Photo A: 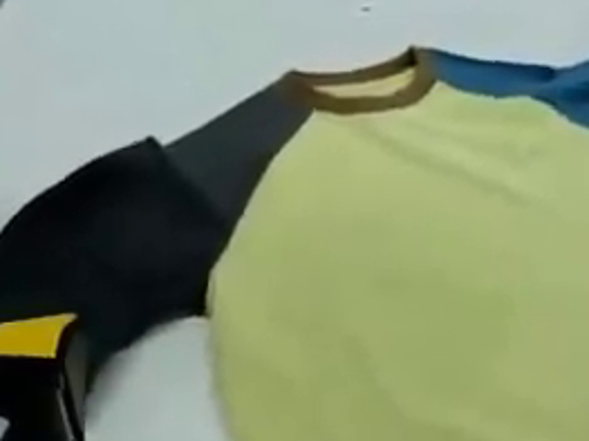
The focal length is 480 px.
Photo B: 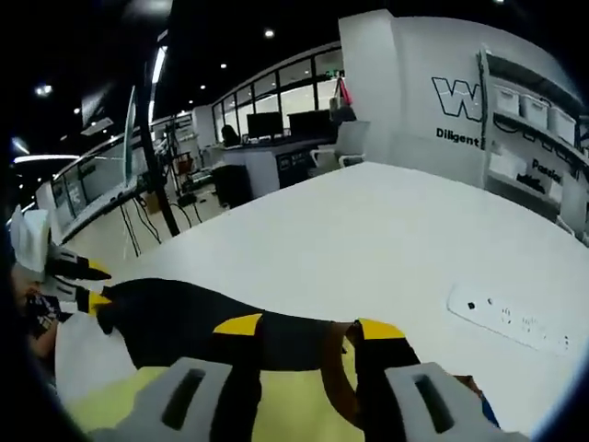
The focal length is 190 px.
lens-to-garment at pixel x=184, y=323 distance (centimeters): 16.3
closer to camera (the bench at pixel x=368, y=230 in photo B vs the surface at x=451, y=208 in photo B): bench at pixel x=368, y=230 in photo B
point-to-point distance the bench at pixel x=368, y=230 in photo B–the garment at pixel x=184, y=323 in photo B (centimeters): 29.7
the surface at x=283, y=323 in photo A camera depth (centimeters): 24.4
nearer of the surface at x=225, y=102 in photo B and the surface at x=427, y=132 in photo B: surface at x=427, y=132 in photo B
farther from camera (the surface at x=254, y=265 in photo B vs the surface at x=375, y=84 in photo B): surface at x=375, y=84 in photo B
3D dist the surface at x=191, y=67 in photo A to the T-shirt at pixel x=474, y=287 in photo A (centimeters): 31.3
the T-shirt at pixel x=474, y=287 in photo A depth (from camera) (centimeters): 25.3
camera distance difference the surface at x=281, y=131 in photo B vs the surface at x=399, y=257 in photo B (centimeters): 228.2
